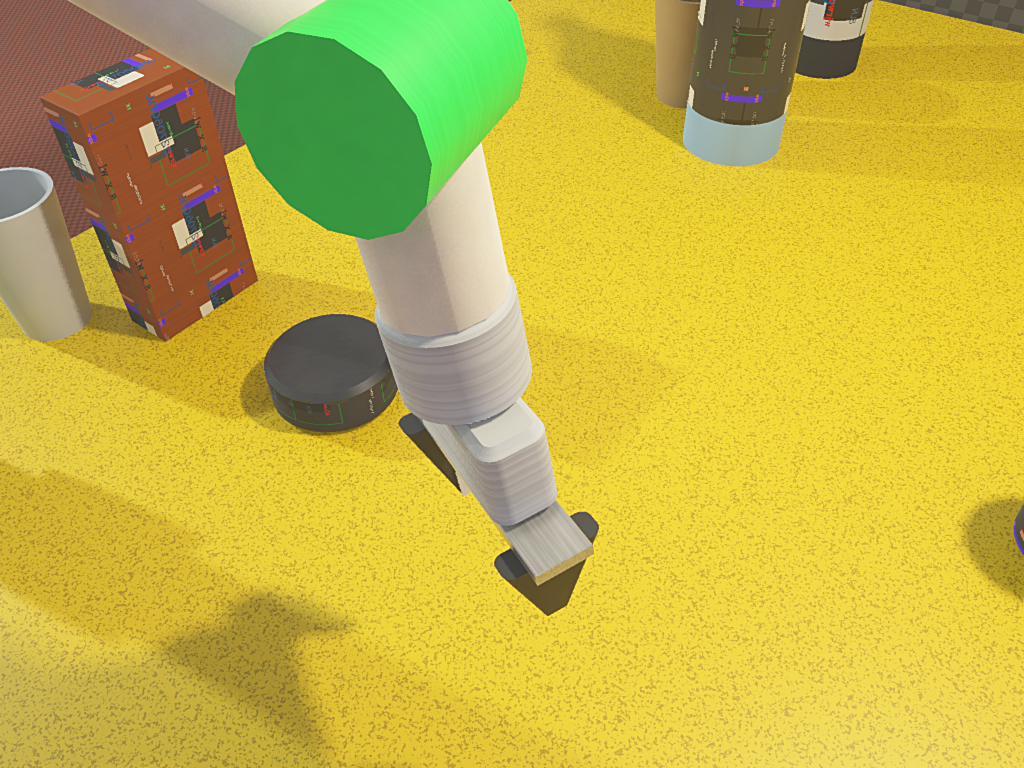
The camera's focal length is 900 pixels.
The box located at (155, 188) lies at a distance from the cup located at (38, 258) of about 9.6 centimetres.
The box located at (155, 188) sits 58.9 centimetres from the camera.
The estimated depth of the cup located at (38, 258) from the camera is 60.4 centimetres.
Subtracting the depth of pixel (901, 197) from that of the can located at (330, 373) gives -19.2 centimetres.
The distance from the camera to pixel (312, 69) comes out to 21.5 centimetres.
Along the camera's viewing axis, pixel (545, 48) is 98.4 centimetres out.
